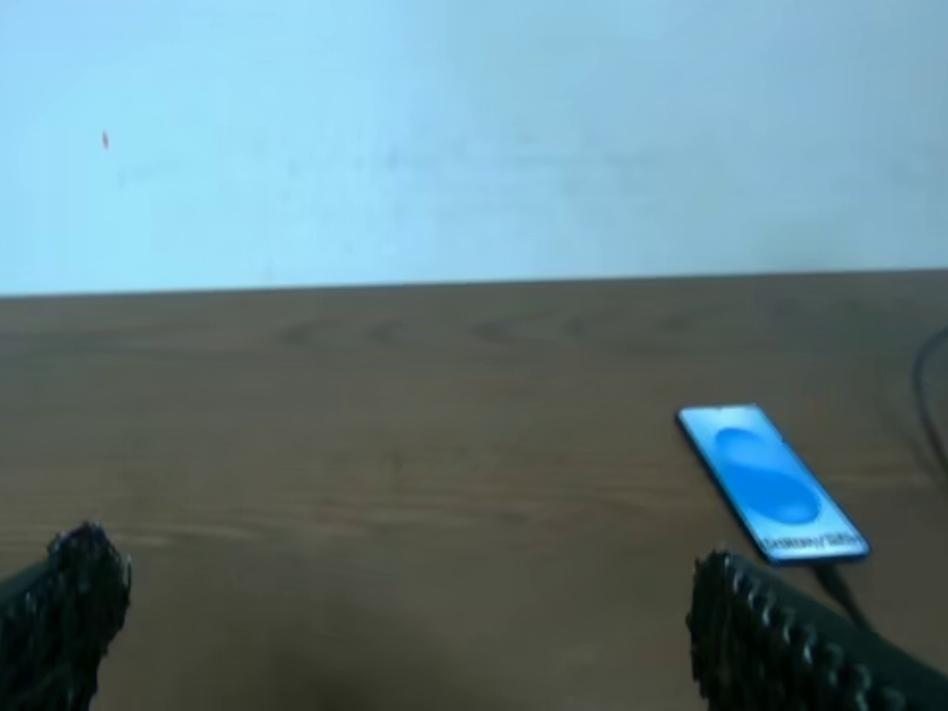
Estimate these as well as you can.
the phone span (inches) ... 6.0
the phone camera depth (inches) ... 17.5
